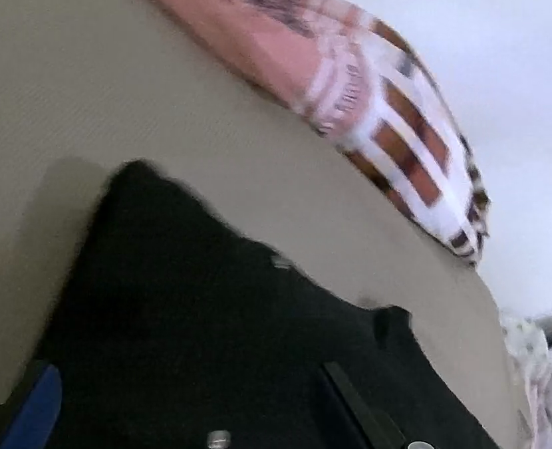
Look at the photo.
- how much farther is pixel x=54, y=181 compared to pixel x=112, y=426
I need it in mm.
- About 76 mm
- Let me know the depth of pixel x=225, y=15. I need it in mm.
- About 433 mm
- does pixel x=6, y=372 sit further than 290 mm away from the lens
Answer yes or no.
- No
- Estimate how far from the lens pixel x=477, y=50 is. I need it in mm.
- About 625 mm
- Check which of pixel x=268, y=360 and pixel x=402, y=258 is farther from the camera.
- Pixel x=402, y=258
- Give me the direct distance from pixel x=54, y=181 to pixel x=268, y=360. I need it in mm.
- About 165 mm
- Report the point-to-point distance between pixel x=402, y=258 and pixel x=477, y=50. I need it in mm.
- About 414 mm
